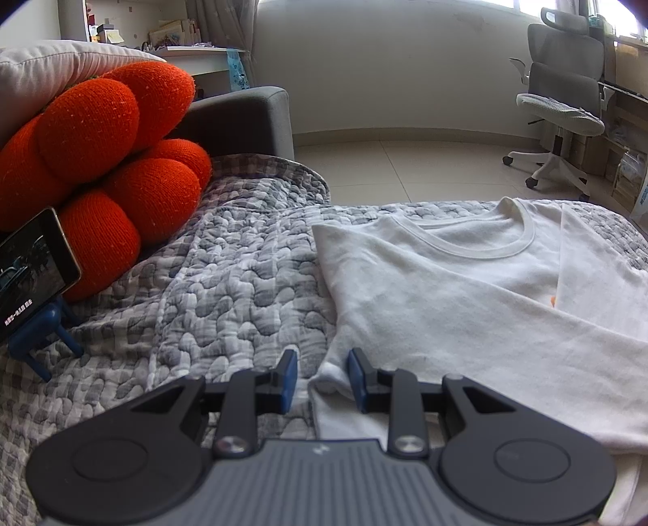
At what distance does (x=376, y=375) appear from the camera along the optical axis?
106 mm

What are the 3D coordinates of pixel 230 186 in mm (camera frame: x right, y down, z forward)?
(-135, -148, 424)

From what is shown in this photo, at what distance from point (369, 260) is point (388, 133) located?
1927 millimetres

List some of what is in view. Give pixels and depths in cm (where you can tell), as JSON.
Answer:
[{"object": "grey quilt", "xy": [227, 283], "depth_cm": 22.7}, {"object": "collar", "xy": [486, 247], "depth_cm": 24.3}, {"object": "office chair", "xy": [567, 101]}, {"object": "orange knitted cushion", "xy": [116, 158], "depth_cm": 26.4}, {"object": "blue stand", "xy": [39, 330]}]

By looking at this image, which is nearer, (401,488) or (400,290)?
(401,488)

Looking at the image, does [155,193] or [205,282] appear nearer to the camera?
[205,282]

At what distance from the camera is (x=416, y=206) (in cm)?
33.3

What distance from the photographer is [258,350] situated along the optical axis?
18.6 centimetres

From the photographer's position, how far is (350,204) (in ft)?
4.020

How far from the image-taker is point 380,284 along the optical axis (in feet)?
0.659

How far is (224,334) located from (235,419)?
5.43 inches

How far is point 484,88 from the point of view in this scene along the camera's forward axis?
4.954 ft

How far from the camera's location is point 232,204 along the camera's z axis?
379mm

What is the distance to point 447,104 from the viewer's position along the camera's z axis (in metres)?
1.636

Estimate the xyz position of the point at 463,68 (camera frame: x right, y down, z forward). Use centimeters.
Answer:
(94.7, -143.2, 145.1)

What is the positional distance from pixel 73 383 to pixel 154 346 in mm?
106

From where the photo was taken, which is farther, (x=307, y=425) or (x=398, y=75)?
(x=398, y=75)

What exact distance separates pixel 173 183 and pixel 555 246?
417 millimetres
